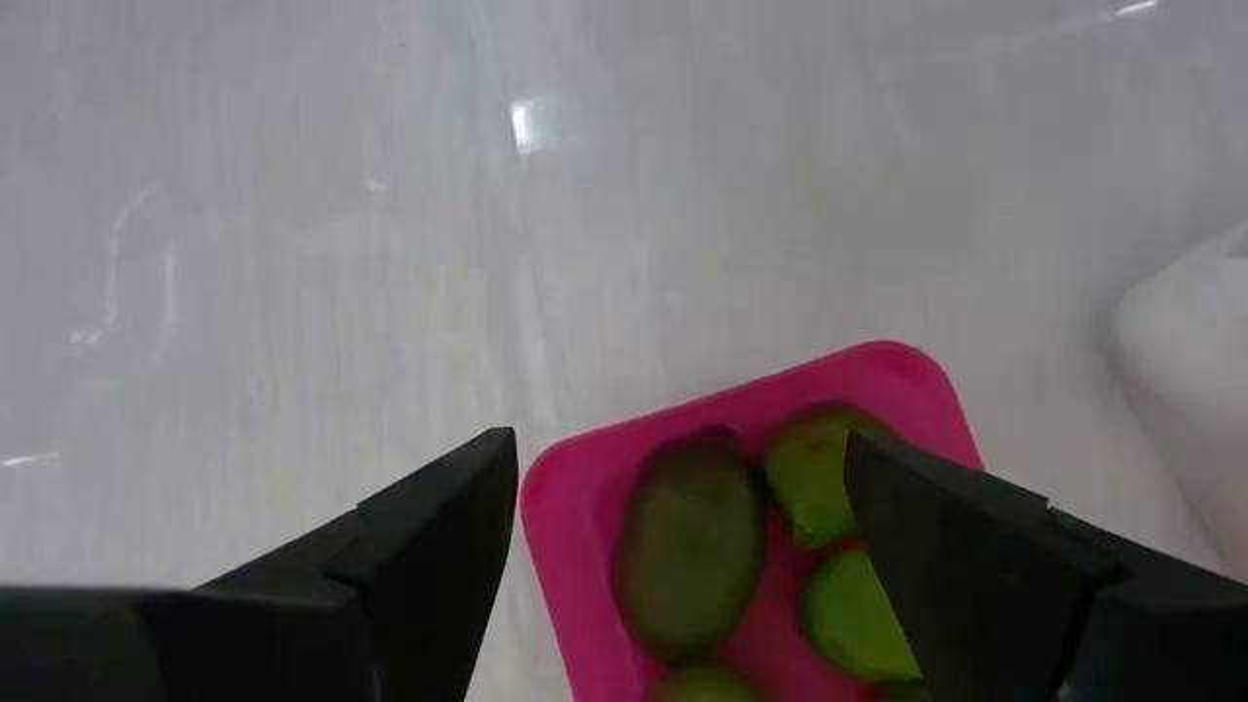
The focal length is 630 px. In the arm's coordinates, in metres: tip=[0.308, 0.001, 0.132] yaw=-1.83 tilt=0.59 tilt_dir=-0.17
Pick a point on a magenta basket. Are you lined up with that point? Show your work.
Magenta basket: at (584, 517)
Where the gripper would land: (680, 487)
Gap right in the picture ≈ -0.029 m
Gap up in the picture ≈ -0.009 m
Picture right, in the arm's axes = (cos(yaw), sin(yaw)) = (cos(-1.83), sin(-1.83)) = (-0.256, -0.967)
Picture up, in the arm's axes = (-sin(yaw), cos(yaw)) = (0.967, -0.256)
Move = gap right × picture right + gap up × picture up = -0.029 × (-0.256, -0.967) + (-0.009) × (0.967, -0.256) = (-0.001, 0.030) m
Target = tip + move = (0.308, 0.001) + (-0.001, 0.030) = (0.307, 0.031) m
Length of the move = √((-0.001)² + 0.030²) = 0.030 m
Lined up (within 0.02 m)? 0.030 ≥ 0.02, so no
